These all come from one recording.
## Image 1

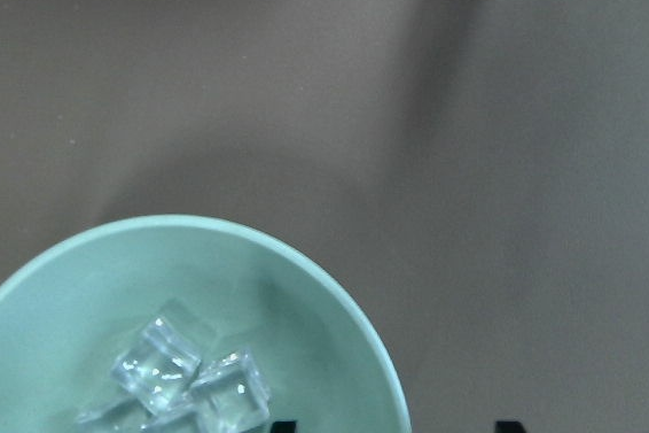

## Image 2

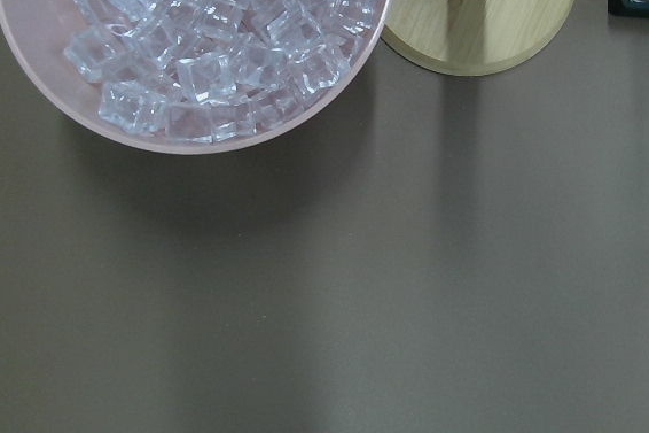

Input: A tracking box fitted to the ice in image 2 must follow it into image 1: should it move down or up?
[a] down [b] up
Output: a
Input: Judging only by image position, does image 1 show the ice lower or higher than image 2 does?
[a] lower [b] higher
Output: a
